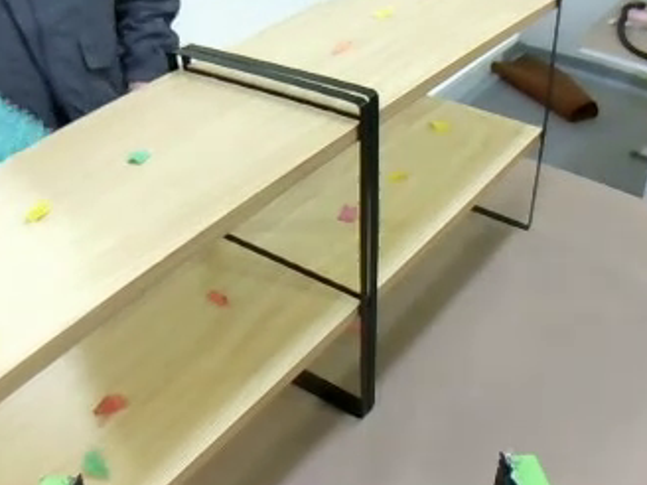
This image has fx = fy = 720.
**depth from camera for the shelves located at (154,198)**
~448 millimetres

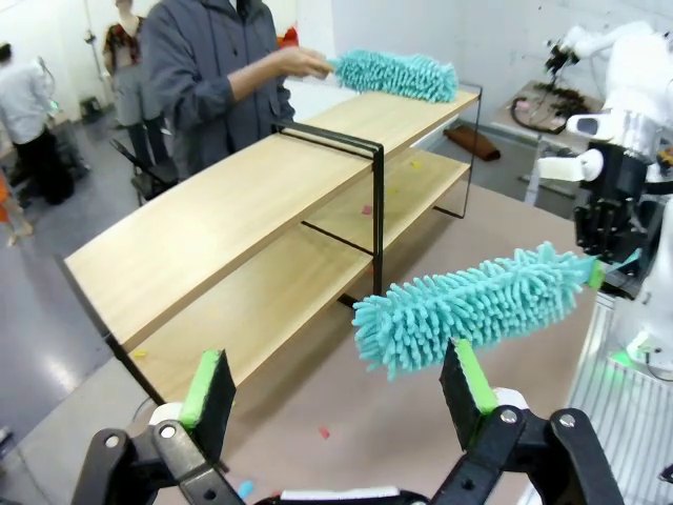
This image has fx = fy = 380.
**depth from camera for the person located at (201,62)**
~746 millimetres

